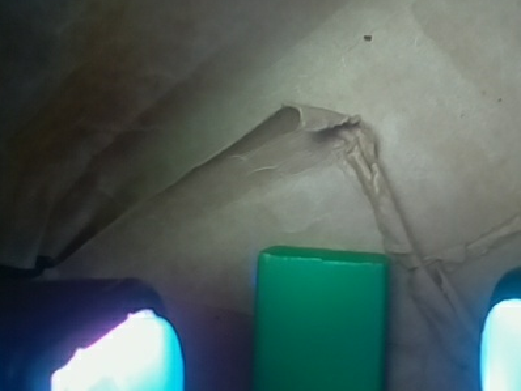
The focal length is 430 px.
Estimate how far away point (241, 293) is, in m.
0.113
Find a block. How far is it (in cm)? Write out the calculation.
Pixel: (322, 300)
Edges: (254, 355), (383, 359)
Apparent span = √((383 - 254)² + (359 - 355)²) = 129 px
True span ≈ 3.0 cm
Depth = focal length × true span / apparent span = 430 × 3.0 / 129 = 10.0 cm
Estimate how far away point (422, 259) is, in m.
0.108
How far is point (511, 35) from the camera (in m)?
0.111
